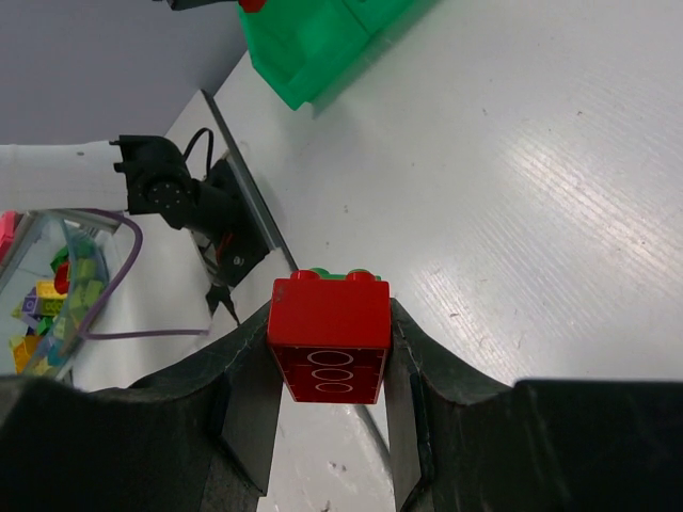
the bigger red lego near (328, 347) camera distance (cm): 10.8
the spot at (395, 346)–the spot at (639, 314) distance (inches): 9.0
